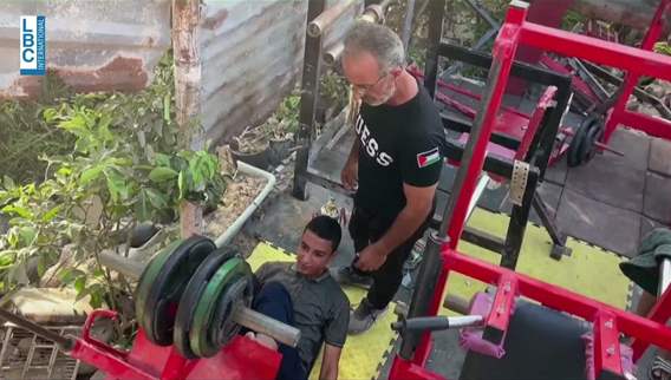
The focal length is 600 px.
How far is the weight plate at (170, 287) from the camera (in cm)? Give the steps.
Opposite edges: (200, 235), (150, 341)
Physical span ≈ 37.3 cm
Apparent span = √((200 − 150)² + (341 − 235)²) = 117 px
Depth = focal length × physical span / apparent span = 600 × 37.3 / 117 = 191.3 cm
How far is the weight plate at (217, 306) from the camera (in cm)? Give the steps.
Opposite edges: (241, 257), (201, 357)
Physical span ≈ 32.9 cm
Apparent span = √((241 − 201)² + (357 − 257)²) = 108 px
Depth = focal length × physical span / apparent span = 600 × 32.9 / 108 = 182.8 cm
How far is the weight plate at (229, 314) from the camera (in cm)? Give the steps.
Opposite edges: (248, 274), (220, 348)
Physical span ≈ 25.7 cm
Apparent span = √((248 − 220)² + (348 − 274)²) = 79 px
Depth = focal length × physical span / apparent span = 600 × 25.7 / 79 = 195.2 cm
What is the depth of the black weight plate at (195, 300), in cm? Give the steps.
Opposite edges: (213, 250), (194, 358)
Physical span ≈ 33.4 cm
Apparent span = √((213 − 194)² + (358 − 250)²) = 110 px
Depth = focal length × physical span / apparent span = 600 × 33.4 / 110 = 182.2 cm
